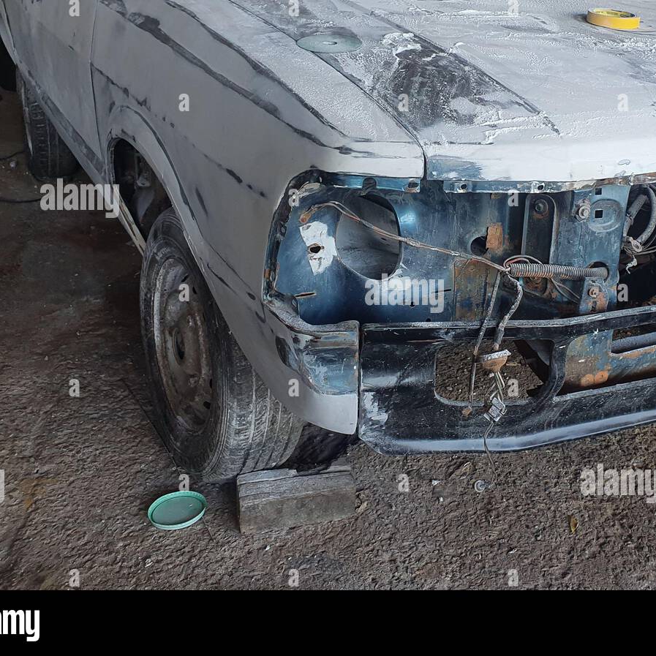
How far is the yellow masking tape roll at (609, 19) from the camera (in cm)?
246.5
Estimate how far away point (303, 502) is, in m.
2.418
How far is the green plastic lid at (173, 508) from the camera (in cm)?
246.1
